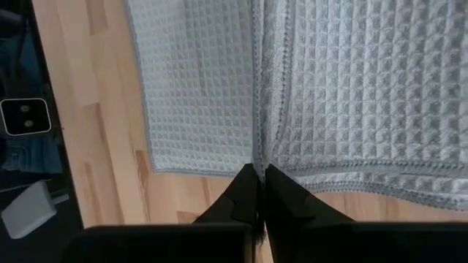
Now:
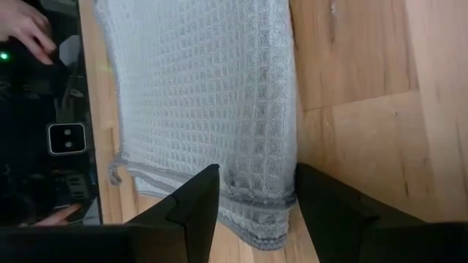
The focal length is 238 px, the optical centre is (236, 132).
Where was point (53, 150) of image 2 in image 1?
[10, 131]
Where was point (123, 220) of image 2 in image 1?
[122, 199]
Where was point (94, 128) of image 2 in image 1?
[61, 104]
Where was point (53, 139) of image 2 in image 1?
[6, 117]
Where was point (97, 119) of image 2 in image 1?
[67, 92]
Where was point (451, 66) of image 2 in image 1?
out of view
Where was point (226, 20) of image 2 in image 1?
out of view
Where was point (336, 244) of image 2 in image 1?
on the gripper
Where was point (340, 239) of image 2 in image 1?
on the gripper
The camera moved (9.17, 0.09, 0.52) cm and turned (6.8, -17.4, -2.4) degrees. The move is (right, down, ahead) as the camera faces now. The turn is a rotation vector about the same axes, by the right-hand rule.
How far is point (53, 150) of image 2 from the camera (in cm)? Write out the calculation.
Match in image 1: (10, 131)
Lens distortion: small
Without the rotation = (10, 131) rotated by (-6.8, 17.4, 2.4) degrees = (118, 151)
Disparity in x = 118 - 53 = 65 px
Pixels from centre = 118 - 236 = -118 px
Depth = (focal length · move right - pixels from centre · move ahead) / disparity = (238 · 9.17 - (-118) · 0.52) / 65 = (2182.46 - (-61.36)) / 65 = 2243.82 / 65 = 34.5 cm
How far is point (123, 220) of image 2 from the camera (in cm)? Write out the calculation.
Match in image 1: (122, 199)
Lens distortion: small
Without the rotation = (122, 199) rotated by (-6.8, 17.4, 2.4) degrees = (196, 220)
Disparity in x = 196 - 123 = 73 px
Pixels from centre = 196 - 236 = -40 px
Depth = (focal length · move right - pixels from centre · move ahead) / disparity = (238 · 9.17 - (-40) · 0.52) / 73 = (2182.46 - (-20.8)) / 73 = 2203.26 / 73 = 30.2 cm
